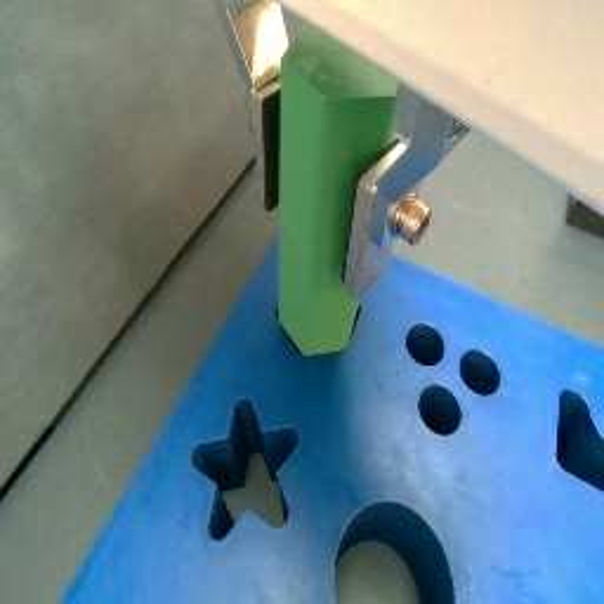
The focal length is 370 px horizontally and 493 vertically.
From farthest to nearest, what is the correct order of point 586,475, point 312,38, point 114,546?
point 586,475, point 114,546, point 312,38

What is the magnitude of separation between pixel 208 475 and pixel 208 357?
0.042 metres

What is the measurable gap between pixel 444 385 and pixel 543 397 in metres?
0.044

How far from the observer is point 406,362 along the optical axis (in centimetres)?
17.7

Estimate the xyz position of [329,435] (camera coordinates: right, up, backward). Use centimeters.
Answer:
(1.5, -4.3, -16.1)

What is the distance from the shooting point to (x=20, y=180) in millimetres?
213

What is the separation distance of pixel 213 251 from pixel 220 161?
61 millimetres

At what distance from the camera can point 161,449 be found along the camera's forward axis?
16.0 cm

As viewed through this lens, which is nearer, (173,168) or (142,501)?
(142,501)

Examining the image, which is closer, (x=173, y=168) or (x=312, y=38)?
(x=312, y=38)

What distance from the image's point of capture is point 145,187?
0.856ft

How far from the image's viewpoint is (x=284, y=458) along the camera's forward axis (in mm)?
177

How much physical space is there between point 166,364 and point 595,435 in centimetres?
22.8

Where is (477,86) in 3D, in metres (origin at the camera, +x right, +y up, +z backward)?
(0.031, 0.028, -0.062)

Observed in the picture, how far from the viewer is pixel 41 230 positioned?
0.218 meters

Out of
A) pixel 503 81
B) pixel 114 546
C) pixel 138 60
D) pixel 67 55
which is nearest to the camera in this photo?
pixel 503 81

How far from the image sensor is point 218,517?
156 mm

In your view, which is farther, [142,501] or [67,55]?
[67,55]

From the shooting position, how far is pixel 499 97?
0.199 feet

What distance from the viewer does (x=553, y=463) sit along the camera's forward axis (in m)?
0.153

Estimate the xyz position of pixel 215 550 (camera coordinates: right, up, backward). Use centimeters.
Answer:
(-3.0, -7.1, -14.0)

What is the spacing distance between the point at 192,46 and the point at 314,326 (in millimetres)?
222

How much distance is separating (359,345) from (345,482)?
5.1cm
